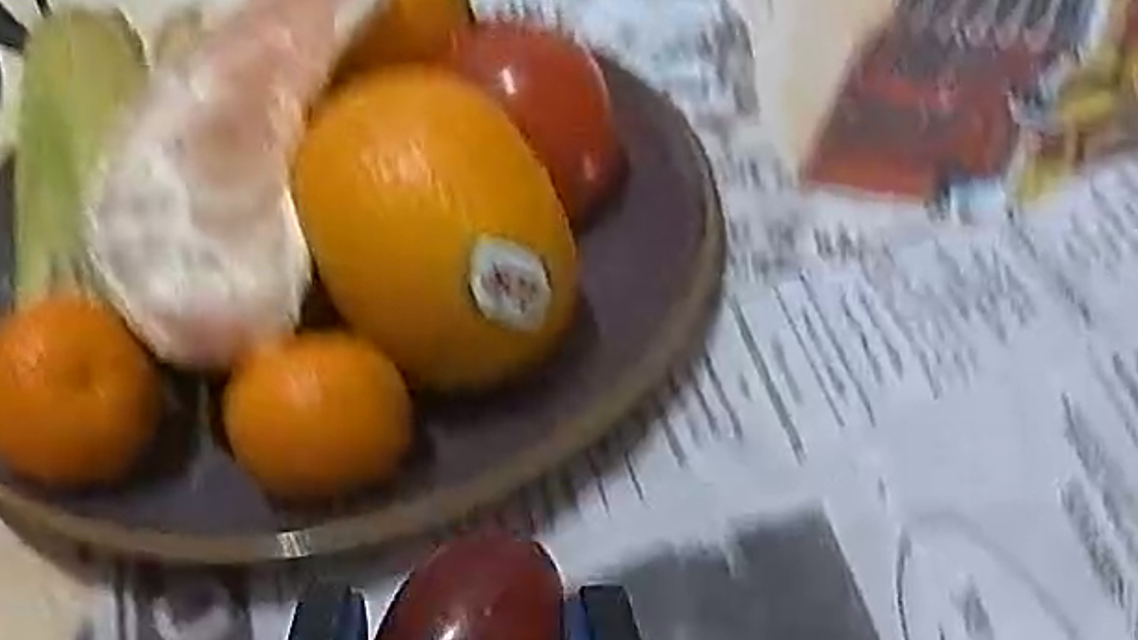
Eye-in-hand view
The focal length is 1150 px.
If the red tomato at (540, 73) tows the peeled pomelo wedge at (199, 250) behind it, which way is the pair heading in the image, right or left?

Right.

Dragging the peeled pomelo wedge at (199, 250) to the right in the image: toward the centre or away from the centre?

Toward the centre.

